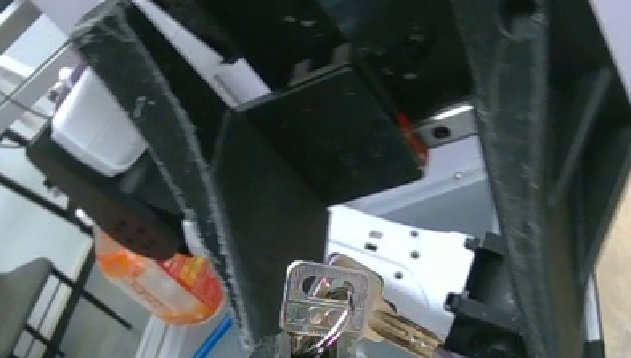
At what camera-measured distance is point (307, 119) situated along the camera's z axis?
211 mm

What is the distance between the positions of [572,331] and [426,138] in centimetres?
8.6

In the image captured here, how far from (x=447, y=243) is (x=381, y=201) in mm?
362

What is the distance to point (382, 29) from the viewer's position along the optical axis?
0.622ft

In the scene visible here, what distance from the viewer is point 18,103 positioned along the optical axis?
1.075m

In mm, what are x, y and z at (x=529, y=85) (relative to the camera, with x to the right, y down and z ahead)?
(44, -19, 145)

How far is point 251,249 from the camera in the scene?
0.636ft

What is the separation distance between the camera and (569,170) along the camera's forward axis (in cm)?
16.1

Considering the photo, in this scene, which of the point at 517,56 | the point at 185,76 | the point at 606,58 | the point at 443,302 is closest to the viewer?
the point at 517,56

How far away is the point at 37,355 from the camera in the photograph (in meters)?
2.702

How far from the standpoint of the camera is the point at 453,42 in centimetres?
19.1

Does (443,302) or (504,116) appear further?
(443,302)

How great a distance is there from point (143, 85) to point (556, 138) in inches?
4.23

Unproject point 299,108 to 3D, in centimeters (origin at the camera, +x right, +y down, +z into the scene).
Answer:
(-0.5, -2.0, 20.9)

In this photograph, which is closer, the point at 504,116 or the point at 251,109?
the point at 504,116

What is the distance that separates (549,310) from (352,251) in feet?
1.077

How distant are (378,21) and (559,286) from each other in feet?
0.274

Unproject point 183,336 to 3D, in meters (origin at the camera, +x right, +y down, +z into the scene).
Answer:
(-0.168, 0.201, 0.878)

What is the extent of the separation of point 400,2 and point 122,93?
7.9 centimetres

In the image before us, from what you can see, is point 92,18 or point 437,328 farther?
point 437,328

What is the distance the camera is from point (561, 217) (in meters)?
0.157

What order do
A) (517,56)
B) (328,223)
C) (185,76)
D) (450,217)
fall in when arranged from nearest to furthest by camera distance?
(517,56) → (185,76) → (328,223) → (450,217)

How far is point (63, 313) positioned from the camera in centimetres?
285.2
